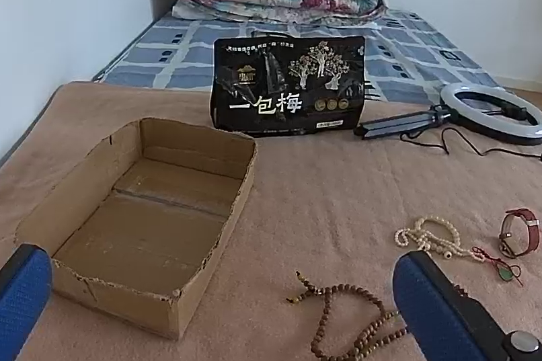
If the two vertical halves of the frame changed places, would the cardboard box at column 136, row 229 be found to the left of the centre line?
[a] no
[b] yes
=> [a]
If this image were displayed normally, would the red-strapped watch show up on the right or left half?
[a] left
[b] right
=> [b]
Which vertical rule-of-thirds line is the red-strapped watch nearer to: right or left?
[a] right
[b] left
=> [a]
